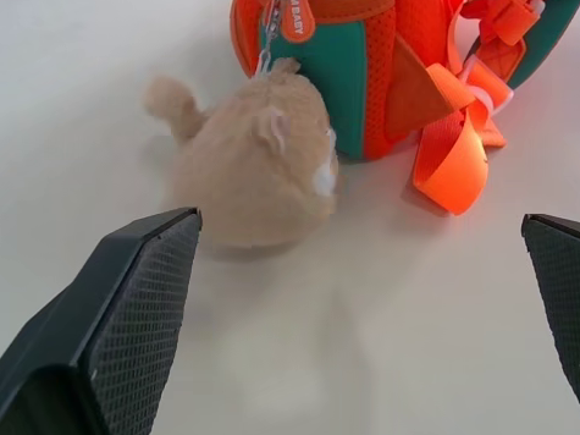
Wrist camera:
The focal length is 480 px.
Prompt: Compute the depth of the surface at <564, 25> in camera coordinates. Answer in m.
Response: As far as I can tell, the surface at <564, 25> is 0.216 m from the camera.

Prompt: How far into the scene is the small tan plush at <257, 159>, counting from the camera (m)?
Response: The small tan plush at <257, 159> is at a depth of 0.176 m.

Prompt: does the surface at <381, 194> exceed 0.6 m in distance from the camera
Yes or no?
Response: no

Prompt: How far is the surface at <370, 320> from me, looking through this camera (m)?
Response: The image puts the surface at <370, 320> at a depth of 0.199 m.

